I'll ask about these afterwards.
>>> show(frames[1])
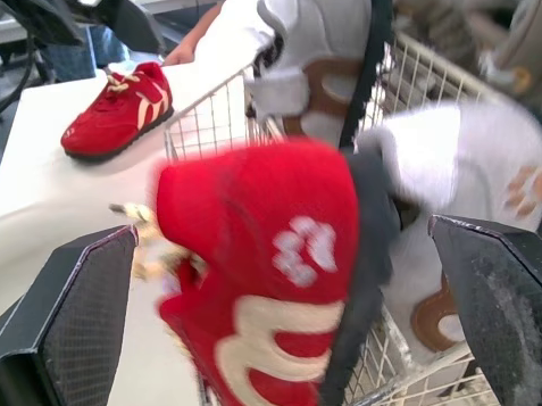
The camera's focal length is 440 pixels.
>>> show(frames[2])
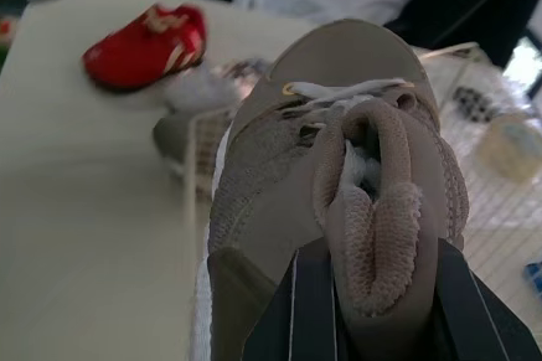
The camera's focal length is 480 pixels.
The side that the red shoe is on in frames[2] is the left.
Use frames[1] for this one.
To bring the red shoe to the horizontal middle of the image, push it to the right.
